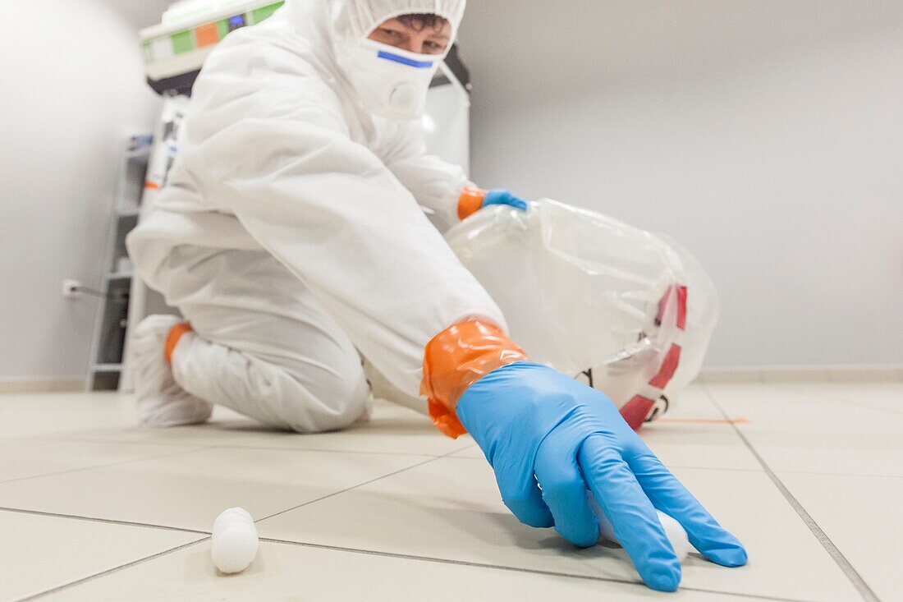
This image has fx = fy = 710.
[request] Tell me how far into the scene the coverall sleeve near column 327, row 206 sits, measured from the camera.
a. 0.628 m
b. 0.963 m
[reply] a.
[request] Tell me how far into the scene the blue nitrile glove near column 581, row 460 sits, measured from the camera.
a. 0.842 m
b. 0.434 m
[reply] b.
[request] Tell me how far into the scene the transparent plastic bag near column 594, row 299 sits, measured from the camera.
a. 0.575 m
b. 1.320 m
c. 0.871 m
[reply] c.
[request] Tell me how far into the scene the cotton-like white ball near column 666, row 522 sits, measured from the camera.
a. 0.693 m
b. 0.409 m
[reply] b.
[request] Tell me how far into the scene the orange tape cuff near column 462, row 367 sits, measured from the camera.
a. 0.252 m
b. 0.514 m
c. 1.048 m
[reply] b.
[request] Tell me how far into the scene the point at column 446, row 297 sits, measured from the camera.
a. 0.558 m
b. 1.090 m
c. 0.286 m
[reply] a.
